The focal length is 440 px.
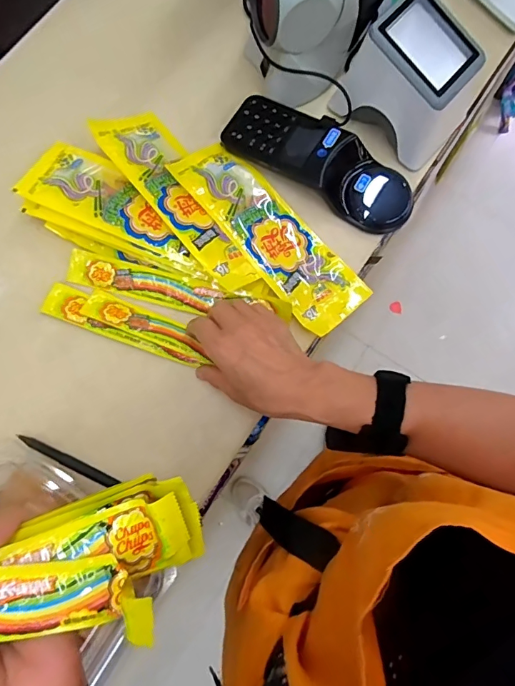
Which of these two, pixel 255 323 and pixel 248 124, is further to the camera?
pixel 248 124

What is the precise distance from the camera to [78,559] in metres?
0.228

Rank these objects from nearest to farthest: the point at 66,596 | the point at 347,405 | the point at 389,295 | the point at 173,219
1. the point at 66,596
2. the point at 347,405
3. the point at 173,219
4. the point at 389,295

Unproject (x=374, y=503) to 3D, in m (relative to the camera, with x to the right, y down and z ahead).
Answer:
(0.101, 0.138, 0.384)

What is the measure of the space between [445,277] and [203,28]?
3.541 ft

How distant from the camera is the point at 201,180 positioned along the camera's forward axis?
45.6 cm

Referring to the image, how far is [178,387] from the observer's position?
1.502 ft

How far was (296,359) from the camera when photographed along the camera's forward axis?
367 millimetres

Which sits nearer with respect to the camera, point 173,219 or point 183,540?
point 183,540

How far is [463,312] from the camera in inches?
53.77

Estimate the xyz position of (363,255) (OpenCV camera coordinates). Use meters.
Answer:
(0.116, -0.097, 0.481)

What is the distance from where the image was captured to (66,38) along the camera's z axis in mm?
539

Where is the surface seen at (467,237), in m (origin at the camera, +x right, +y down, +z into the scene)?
(0.682, -0.344, 1.426)

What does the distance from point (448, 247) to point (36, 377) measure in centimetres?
130.1

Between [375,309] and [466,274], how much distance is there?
353 millimetres

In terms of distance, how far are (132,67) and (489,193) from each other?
4.338ft

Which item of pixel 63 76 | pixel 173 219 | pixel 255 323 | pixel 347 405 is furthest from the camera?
pixel 63 76

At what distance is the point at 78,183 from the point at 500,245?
1398 mm

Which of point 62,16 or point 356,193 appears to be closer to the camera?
point 356,193

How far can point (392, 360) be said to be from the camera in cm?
132.4

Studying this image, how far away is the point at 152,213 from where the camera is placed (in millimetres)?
443

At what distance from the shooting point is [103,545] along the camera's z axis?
234 mm

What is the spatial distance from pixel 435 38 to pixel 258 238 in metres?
0.266
